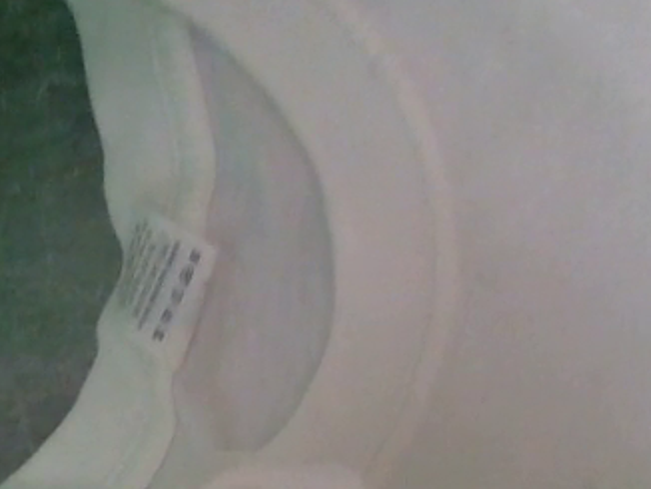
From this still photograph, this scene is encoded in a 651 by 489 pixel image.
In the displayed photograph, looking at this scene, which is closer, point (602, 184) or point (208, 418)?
point (602, 184)

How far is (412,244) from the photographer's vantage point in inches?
6.91

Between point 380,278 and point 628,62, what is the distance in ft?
0.222

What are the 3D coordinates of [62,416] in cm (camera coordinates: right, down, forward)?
(-6.9, 4.5, 20.4)

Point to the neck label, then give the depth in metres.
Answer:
(168,276), 0.193 metres

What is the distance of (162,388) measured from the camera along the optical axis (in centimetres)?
19.5

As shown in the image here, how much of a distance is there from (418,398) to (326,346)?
0.96 inches

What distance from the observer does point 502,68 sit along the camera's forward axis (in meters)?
0.168

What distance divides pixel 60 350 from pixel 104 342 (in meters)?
0.014

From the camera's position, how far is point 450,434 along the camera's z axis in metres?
0.175

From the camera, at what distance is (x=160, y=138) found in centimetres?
19.1

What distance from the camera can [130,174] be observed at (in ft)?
0.636

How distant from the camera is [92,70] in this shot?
19.6 cm

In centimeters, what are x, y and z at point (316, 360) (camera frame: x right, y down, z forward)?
(-0.2, 2.7, 18.3)

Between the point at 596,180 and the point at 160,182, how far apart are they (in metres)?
0.100

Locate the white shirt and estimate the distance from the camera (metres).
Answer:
[592, 130], 0.164 metres

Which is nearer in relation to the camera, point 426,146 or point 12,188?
point 426,146

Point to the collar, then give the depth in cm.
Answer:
(382,152), 17.7 cm

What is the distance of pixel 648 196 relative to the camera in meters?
0.161
